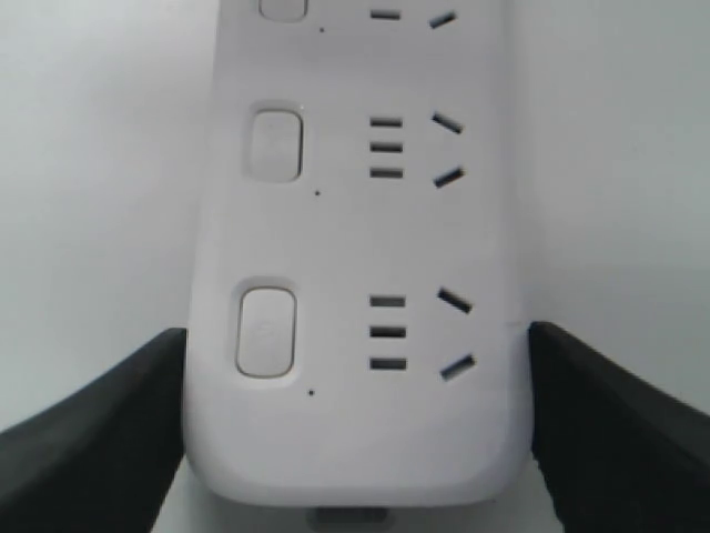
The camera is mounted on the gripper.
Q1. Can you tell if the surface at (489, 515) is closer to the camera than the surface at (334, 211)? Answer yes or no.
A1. No

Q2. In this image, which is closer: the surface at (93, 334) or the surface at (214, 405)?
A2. The surface at (214, 405)

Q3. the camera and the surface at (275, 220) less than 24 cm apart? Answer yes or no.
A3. Yes

